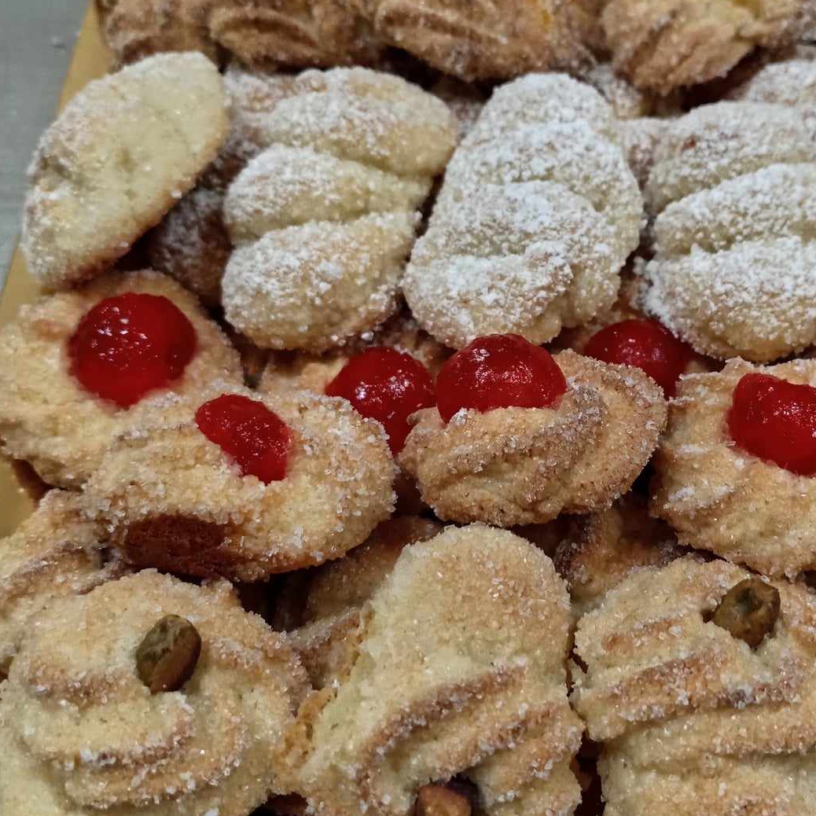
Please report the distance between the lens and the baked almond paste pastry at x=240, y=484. Approximately 0.209 meters
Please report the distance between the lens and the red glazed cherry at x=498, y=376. Approximately 0.217 meters
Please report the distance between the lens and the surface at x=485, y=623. Approximately 0.199 meters
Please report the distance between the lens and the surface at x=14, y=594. Approximately 0.218 meters
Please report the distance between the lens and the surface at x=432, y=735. Approximately 0.193 meters
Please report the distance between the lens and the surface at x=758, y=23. Approximately 0.275 meters
